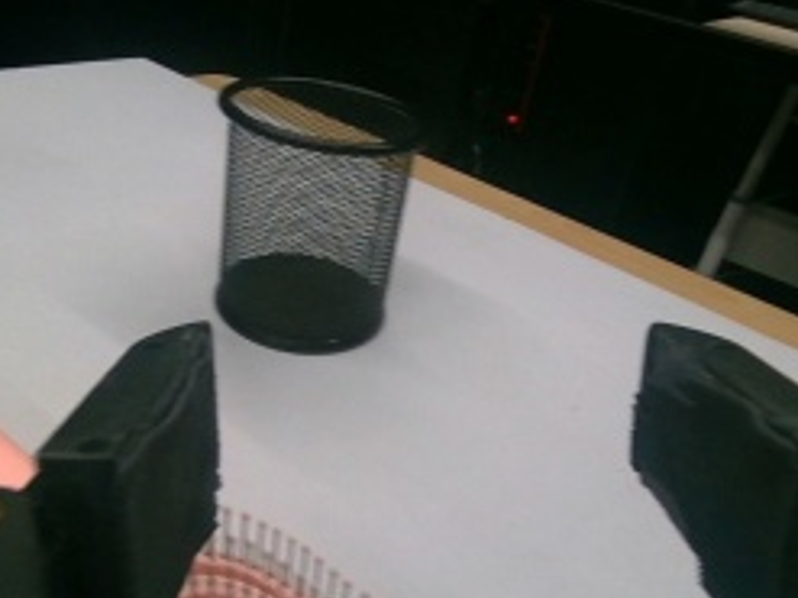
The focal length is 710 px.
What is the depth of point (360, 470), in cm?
25.9
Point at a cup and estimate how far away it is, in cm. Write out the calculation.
Pixel: (279, 305)
Opposite edges: (317, 351), (322, 82)
Apparent size = sqrt((322 - 317)**2 + (351 - 82)**2) = 269 px
Physical size ~ 12.3 cm
Depth = focal length * physical size / apparent size = 710 * 12.3 / 269 = 32.5 cm
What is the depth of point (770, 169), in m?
1.51
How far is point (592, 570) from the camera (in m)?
0.24
